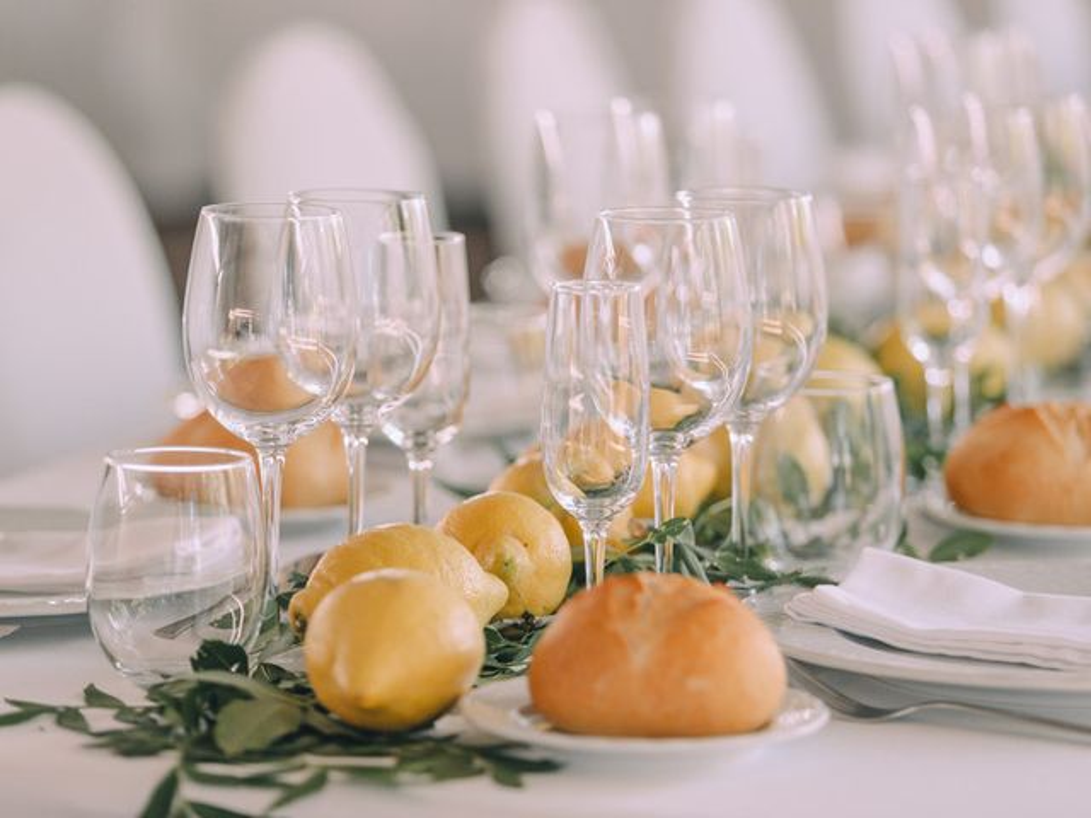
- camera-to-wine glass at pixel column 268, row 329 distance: 4.6 ft
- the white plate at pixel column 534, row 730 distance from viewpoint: 4.1 ft
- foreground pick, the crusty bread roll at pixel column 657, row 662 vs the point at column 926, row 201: the crusty bread roll at pixel column 657, row 662
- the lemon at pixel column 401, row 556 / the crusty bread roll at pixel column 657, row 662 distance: 0.6 ft
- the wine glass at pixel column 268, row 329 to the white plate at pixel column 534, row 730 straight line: 0.9 ft
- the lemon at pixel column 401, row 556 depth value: 4.5 ft
